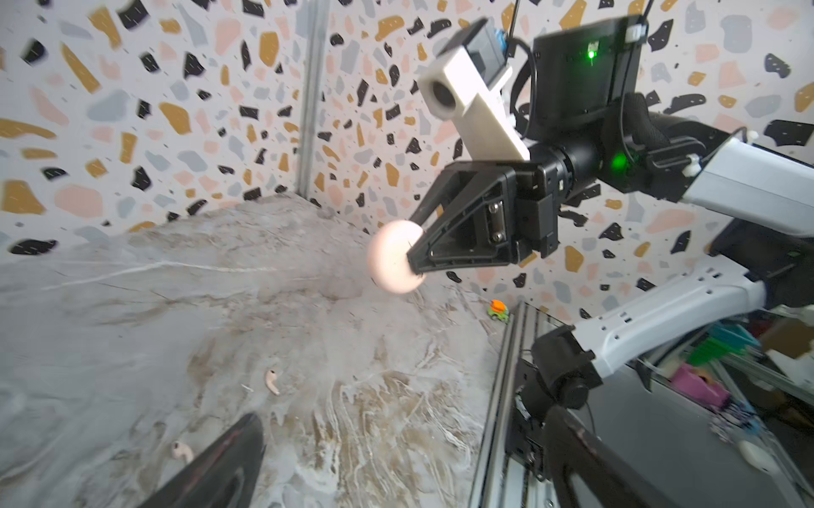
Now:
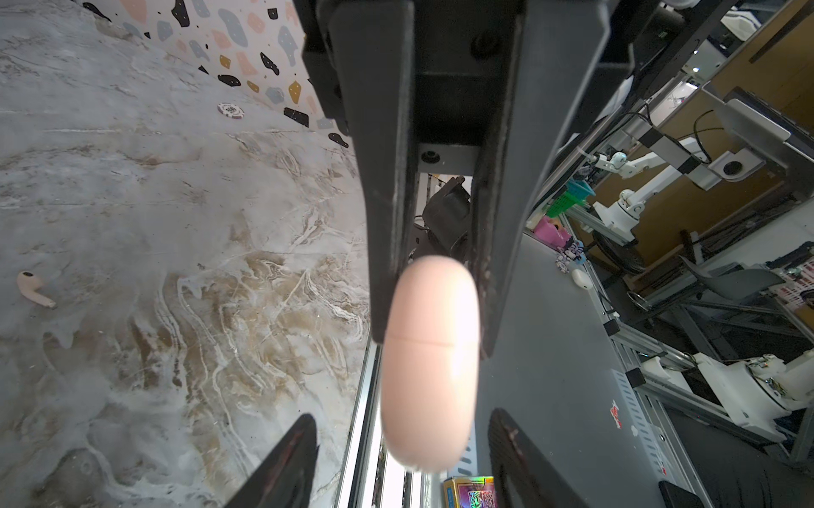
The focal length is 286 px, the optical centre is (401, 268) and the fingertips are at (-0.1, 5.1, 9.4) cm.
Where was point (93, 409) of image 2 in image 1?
[287, 475]
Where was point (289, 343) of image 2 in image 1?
[409, 458]
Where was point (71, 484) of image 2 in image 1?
out of view
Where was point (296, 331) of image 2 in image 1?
[414, 447]
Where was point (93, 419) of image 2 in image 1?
[286, 482]
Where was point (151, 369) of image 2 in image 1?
[320, 454]
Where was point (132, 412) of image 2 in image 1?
[307, 485]
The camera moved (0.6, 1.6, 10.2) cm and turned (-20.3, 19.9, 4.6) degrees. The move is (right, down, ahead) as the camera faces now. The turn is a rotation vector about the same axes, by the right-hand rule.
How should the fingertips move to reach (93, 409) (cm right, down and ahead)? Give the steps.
In image 1: (287, 475)
Lens distortion: small
Corrected for the turn = (287, 475) rotated by (20.3, -19.9, -4.6) degrees = (200, 383)
Parallax in x = 200 - 93 = 107 px
Pixels from centre = 200 - 401 = -201 px
Depth = (focal length × move right - pixels from centre × move ahead) / parallax = (286 × 0.6 - (-201) × 10.2) / 107 = (171.6 - (-2050.2)) / 107 = 2221.8 / 107 = 20.8 cm
Right of the camera ≈ -22.5 cm
Down from the camera ≈ 9.6 cm
From the fingertips = (right, down, depth) - fingertips = (-22.5, 9.6, 20.8) - (-0.1, 5.1, 9.4) = (-22.4, 4.5, 11.4) cm
Would the fingertips close on that exact spot? no
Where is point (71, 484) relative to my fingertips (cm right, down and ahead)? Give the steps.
In image 1: out of view, so can't triangulate
Estimated depth ≈ 19.0 cm
Right of the camera ≈ -22.1 cm
Down from the camera ≈ 13.5 cm
From the fingertips = (right, down, depth) - fingertips = (-22.1, 13.5, 19.0) - (-0.1, 5.1, 9.4) = (-22.0, 8.4, 9.6) cm
Would the fingertips close on that exact spot? no
